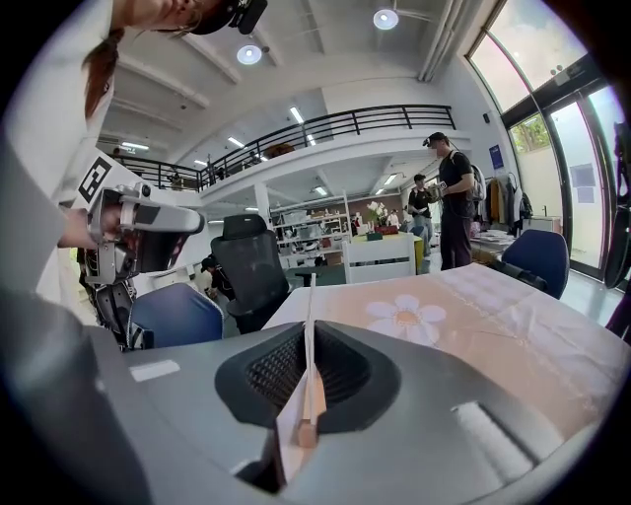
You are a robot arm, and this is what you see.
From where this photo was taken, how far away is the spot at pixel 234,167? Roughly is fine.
Around 156 inches.
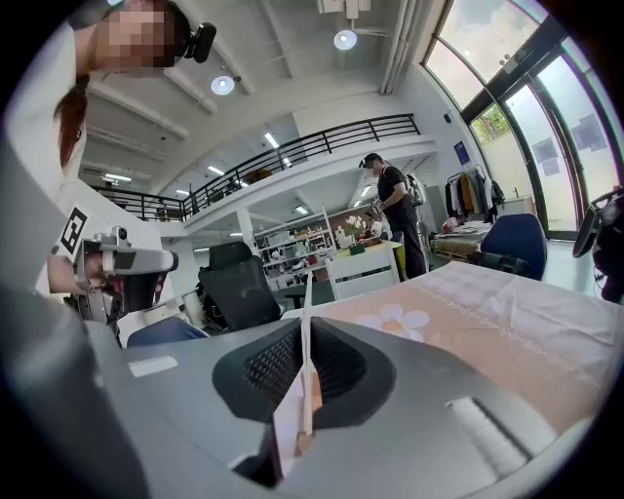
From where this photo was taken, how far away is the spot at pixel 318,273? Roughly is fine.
Around 153 inches.
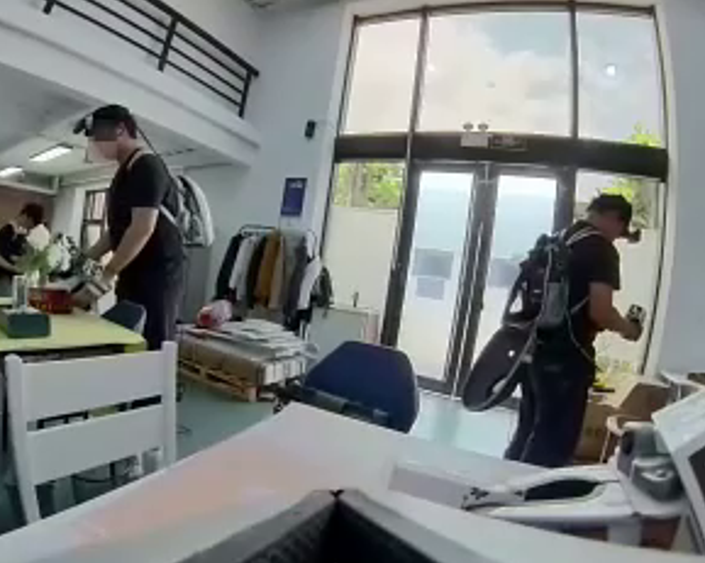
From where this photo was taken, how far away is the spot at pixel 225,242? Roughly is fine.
Around 175 inches.
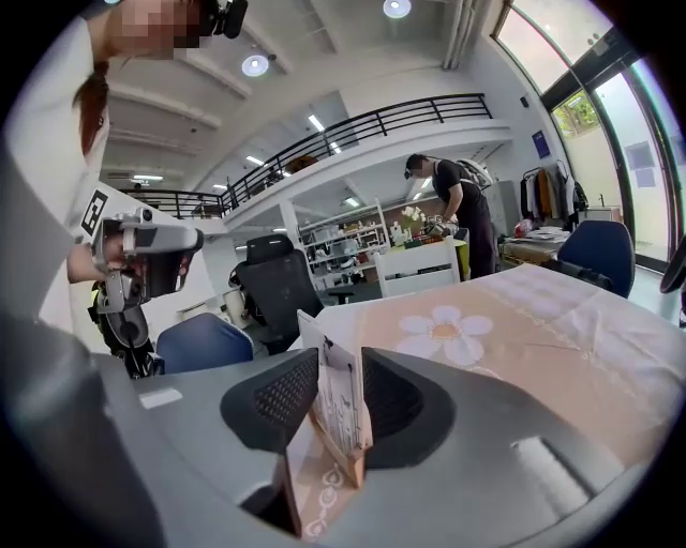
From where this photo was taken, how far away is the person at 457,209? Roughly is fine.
Around 49 inches.
